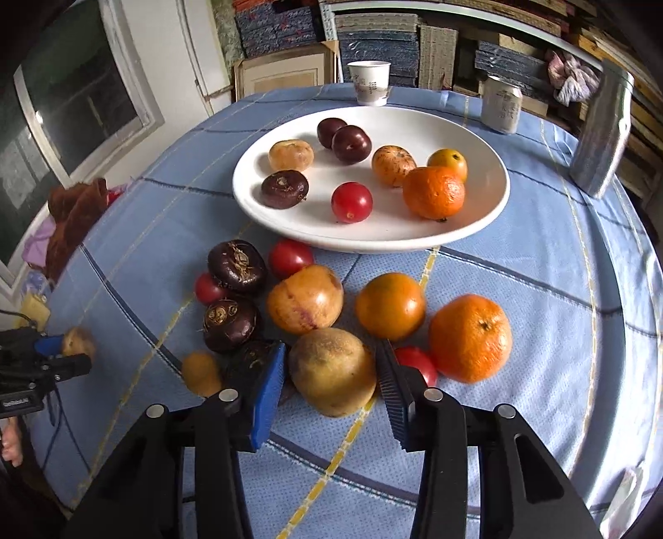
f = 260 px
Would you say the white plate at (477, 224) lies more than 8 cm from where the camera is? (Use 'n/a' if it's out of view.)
Yes
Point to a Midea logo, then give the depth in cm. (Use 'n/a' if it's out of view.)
n/a
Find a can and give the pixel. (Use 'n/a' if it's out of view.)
(502, 105)
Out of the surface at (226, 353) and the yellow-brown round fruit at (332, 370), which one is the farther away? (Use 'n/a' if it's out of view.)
The surface at (226, 353) is further.
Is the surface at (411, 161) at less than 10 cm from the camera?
No
